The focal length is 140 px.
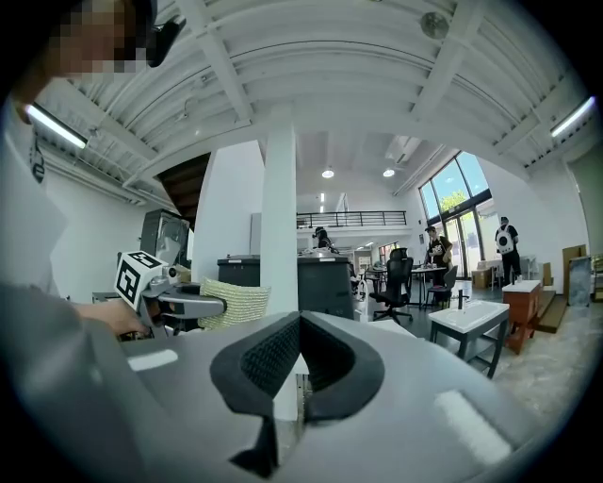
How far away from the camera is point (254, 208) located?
252.5cm

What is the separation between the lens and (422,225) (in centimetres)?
531.1

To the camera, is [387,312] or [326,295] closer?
[326,295]

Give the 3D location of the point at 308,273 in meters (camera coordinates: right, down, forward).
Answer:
(0.056, 0.246, 1.125)

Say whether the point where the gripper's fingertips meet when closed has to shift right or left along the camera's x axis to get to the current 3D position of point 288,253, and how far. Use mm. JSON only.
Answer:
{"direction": "left", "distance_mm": 74}

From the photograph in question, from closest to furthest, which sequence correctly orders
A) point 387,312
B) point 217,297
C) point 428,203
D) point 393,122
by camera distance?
point 217,297
point 393,122
point 387,312
point 428,203

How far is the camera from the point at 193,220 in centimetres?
243.3

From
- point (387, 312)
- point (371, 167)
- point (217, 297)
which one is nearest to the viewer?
point (217, 297)

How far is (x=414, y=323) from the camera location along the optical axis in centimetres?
163.4

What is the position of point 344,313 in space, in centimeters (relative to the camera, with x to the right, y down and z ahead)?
(36.1, 59.9, 109.8)

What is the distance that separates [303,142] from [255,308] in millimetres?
6565

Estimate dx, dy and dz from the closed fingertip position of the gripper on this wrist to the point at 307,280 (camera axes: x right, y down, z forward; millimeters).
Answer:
(56, 252, 1007)

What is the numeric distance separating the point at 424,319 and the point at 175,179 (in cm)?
458.2

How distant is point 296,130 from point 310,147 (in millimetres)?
5085

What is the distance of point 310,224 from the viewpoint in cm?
687.9

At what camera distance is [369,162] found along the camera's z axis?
5707 mm

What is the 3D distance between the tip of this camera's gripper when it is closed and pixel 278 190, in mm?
955

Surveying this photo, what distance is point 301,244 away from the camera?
6.873 m

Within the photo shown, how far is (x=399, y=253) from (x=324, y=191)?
5.529m

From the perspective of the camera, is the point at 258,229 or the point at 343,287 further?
the point at 258,229

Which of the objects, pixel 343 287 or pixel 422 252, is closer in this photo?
pixel 343 287

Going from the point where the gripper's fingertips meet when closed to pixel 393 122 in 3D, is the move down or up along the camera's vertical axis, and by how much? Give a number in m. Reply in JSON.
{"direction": "up", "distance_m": 1.311}

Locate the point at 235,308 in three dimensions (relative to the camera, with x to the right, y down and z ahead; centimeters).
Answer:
(-10.3, 10.2, 19.6)

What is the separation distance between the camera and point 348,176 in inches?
255.11

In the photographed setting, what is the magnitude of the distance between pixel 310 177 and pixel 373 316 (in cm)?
630.0

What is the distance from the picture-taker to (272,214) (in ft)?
3.029

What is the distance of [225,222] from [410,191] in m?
7.989
